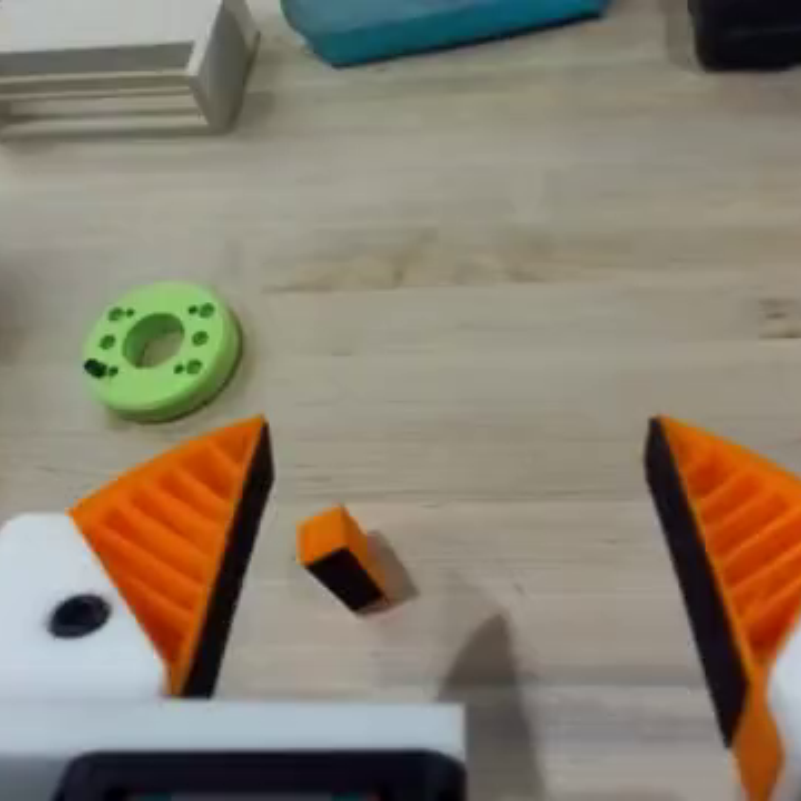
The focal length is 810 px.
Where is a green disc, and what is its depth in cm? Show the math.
Location: (163, 341)
Edges: (107, 406), (218, 295)
Size in pixels = sqrt((218 - 107)**2 + (406 - 295)**2) = 157 px
True size ~ 8.8 cm
Distance from the camera = focal length * true size / size in pixels = 810 * 8.8 / 157 = 45.4 cm
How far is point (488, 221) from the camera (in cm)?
50.8
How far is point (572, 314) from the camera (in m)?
0.466
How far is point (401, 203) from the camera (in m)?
0.524
